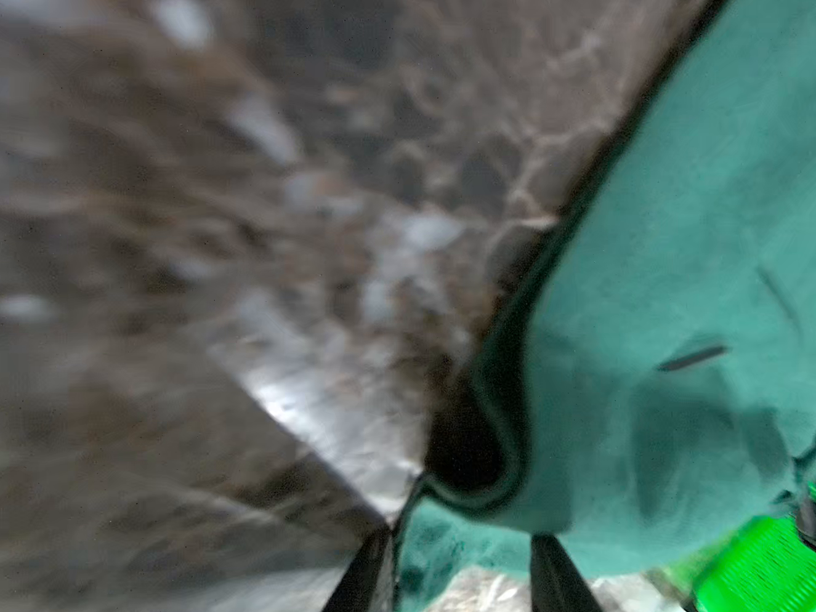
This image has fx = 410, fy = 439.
fingers-to-green cloth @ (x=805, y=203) vertical offset, tool frame (millimeters; positive means up): +68
end effector lateral offset to the green cloth (millimeters; count right as positive): +79
approach-axis distance from the gripper tips to the green cloth (millimeters): 31
